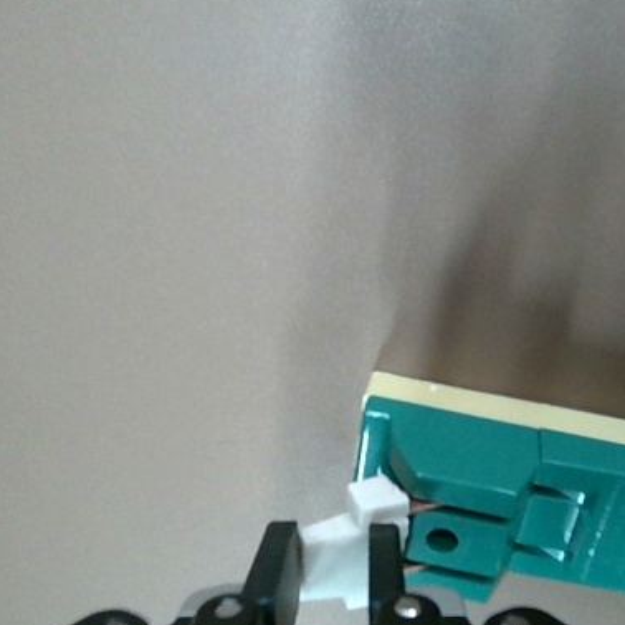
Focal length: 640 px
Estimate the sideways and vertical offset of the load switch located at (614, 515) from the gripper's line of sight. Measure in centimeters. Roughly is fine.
right: 8 / up: 1

